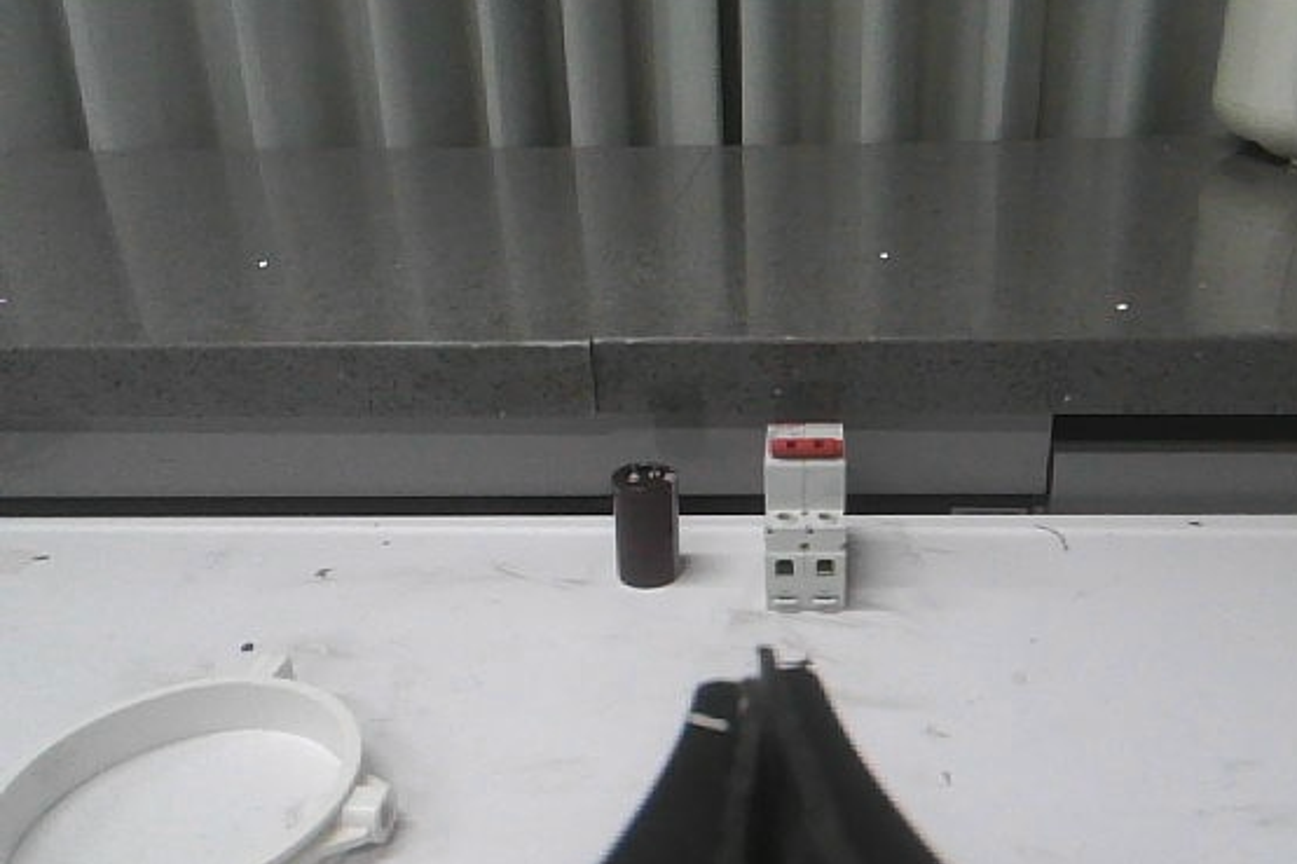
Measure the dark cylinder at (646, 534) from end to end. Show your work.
True span: about 5.6 cm
Edges: (646, 464), (646, 586)
Span in the image = 586 - 464 = 122 px
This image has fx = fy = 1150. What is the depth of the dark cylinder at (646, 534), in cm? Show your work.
Distance from the camera = focal length * true span / span in the image = 1150 * 5.6 / 122 = 52.8 cm
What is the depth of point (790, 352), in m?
0.564
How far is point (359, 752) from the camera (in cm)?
39.9
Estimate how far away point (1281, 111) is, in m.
0.889
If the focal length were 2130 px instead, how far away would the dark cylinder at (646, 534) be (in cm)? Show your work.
Distance from the camera = focal length * true span / span in the image = 2130 * 5.6 / 122 = 97.8 cm
